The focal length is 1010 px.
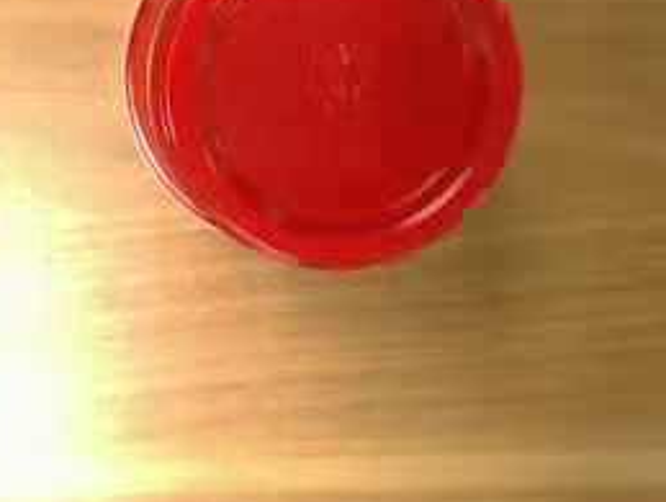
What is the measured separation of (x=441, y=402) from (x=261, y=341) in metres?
0.055

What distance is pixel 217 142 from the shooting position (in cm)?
16.7

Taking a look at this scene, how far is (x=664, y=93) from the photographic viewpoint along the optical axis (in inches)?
11.35

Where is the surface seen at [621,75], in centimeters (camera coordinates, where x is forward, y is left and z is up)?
(28.6, -7.9, 4.9)

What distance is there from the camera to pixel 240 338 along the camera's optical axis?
0.289 m

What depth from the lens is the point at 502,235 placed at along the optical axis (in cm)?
29.1

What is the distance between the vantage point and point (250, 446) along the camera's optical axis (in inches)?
11.66

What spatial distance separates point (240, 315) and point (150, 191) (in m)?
0.044

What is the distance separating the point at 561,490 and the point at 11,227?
176 millimetres

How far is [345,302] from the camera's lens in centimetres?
29.1

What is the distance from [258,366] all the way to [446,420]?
0.057 metres

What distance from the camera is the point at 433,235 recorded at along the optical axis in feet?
0.584

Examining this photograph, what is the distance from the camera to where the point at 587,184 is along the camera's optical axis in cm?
29.1

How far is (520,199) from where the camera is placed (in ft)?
0.951

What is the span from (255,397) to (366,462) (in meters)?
0.038

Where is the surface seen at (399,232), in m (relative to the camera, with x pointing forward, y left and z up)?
(0.176, -0.011, 0.003)

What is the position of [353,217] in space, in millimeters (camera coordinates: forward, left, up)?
(173, -3, 6)

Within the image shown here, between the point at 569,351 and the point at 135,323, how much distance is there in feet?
0.409
